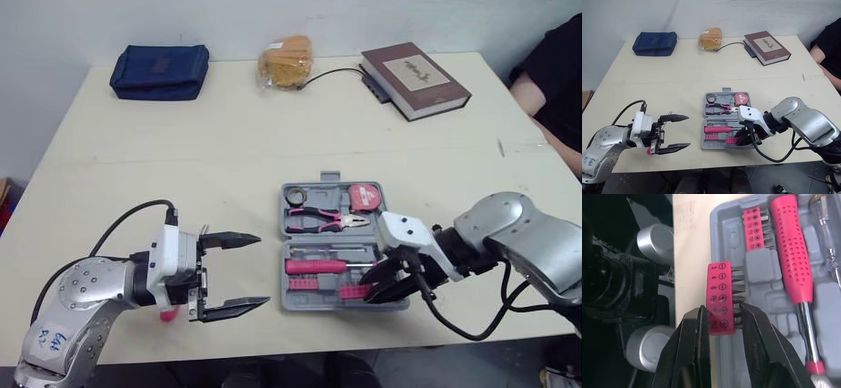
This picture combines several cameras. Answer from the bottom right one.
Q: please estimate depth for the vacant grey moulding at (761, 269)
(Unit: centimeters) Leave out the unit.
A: 13.7
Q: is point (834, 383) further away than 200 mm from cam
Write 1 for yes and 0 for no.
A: 0
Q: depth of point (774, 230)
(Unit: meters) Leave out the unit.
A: 0.149
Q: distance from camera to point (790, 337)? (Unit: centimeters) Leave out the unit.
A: 12.3
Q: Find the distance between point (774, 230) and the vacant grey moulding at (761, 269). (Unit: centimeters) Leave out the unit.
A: 4.3
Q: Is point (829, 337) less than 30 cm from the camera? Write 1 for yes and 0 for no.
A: 1
